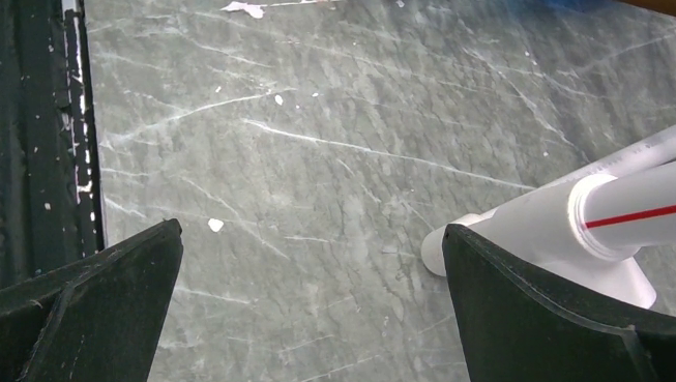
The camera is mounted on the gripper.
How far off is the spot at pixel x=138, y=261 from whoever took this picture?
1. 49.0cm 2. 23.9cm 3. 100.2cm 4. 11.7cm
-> 4.
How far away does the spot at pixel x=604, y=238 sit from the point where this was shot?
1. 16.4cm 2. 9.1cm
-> 1.
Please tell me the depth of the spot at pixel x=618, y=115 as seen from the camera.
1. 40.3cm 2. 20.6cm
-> 1.
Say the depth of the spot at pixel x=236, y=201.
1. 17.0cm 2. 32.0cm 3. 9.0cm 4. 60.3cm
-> 2.
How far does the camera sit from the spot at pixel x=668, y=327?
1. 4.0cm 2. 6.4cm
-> 2.
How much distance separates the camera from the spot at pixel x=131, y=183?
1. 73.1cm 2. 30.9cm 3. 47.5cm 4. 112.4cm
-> 2.
